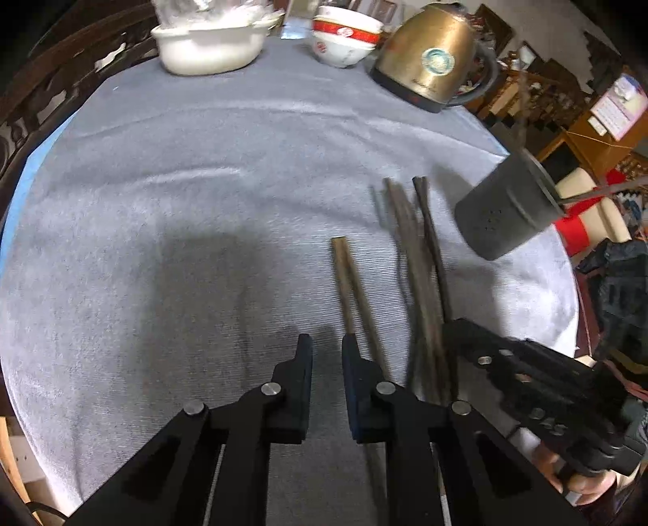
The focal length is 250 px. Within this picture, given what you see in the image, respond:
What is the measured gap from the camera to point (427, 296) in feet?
0.555

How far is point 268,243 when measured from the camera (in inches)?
6.24

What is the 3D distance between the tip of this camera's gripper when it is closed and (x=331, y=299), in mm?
34

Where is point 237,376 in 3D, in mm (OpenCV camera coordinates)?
(-47, 54, 123)

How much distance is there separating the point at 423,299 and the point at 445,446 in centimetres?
12.1

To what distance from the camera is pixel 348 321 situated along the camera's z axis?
0.505 feet

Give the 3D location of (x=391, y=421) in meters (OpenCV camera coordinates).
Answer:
(0.020, 0.044, 0.064)

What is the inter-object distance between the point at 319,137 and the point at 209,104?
0.429 feet

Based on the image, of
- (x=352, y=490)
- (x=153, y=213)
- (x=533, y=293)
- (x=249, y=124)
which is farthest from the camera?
(x=533, y=293)

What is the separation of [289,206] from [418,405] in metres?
0.151

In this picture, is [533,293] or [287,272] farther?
[533,293]

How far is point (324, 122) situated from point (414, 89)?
228 millimetres

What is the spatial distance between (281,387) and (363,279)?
4.21 inches

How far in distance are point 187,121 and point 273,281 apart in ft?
0.632

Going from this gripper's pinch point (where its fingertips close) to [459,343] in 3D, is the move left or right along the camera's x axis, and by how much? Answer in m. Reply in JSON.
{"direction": "right", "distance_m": 0.088}

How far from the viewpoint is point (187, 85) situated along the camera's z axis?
21.0 cm

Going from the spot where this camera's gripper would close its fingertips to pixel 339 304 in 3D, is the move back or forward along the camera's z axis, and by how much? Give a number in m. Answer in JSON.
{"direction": "forward", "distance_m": 0.026}

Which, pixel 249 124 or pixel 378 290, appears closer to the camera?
pixel 378 290

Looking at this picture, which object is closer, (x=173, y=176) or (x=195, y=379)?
(x=195, y=379)

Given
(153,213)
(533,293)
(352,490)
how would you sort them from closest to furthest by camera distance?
(352,490), (153,213), (533,293)

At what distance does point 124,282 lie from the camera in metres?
0.120

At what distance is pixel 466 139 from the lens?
0.350 m

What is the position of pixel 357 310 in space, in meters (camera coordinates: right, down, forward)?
(0.022, 0.021, 0.158)

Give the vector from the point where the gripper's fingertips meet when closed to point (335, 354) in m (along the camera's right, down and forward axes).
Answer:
(0.007, 0.011, 0.013)

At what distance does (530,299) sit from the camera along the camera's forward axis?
22.7cm

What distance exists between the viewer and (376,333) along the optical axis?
15.4cm

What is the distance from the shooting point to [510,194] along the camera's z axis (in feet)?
0.527
